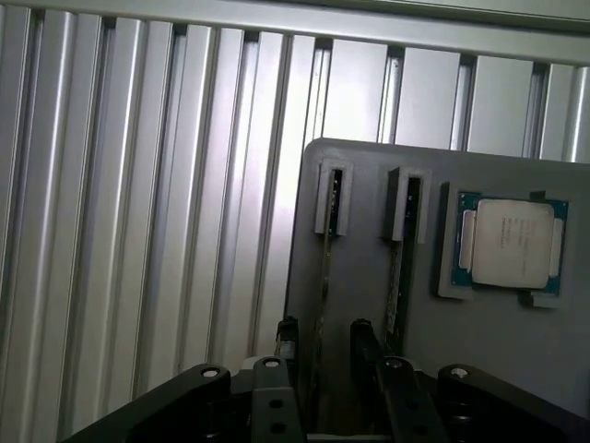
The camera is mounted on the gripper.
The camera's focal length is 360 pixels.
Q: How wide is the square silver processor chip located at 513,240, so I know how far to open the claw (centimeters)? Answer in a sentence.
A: The square silver processor chip located at 513,240 is roughly 3.7 centimeters across.
